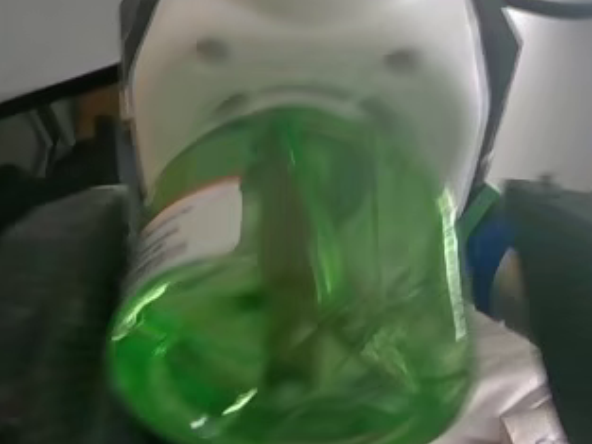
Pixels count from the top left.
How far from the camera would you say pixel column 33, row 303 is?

about 7.0 centimetres

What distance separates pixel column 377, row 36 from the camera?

about 8.7 centimetres

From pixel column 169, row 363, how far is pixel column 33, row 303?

about 1.6 centimetres

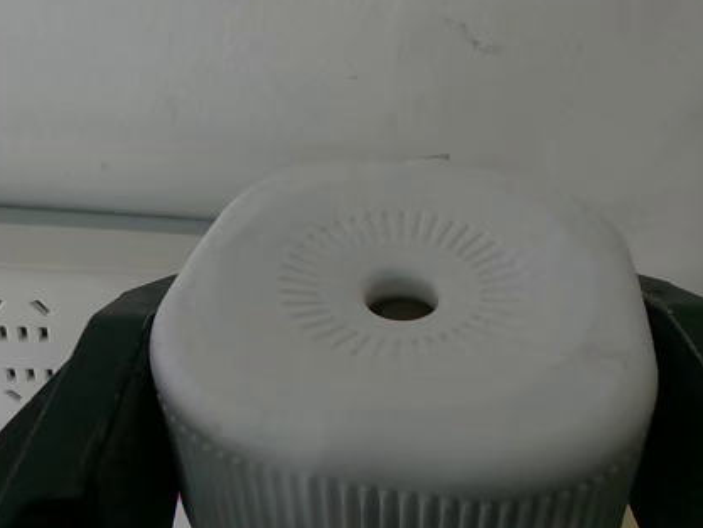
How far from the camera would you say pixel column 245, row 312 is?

about 7.2 centimetres

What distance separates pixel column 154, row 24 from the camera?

about 15.7 centimetres

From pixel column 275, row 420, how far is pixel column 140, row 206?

about 16.5 centimetres

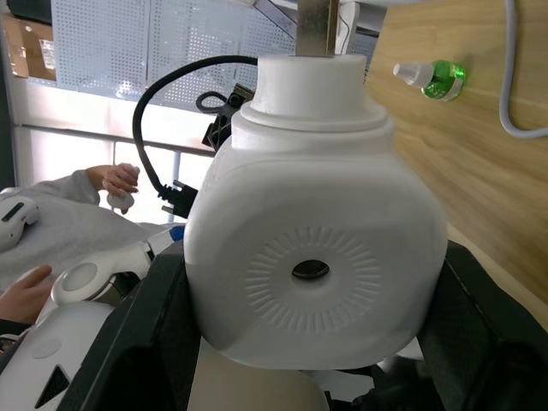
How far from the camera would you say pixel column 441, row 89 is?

about 38.8 centimetres

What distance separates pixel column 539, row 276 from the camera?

about 26.5 centimetres

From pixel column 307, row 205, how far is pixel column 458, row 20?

about 46.4 centimetres

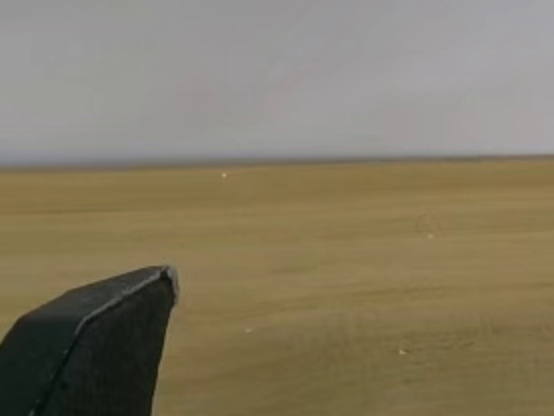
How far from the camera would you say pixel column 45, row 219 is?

about 22.1 centimetres

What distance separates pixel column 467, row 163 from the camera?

about 24.4 centimetres

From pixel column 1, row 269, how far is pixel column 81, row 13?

about 6.9 centimetres

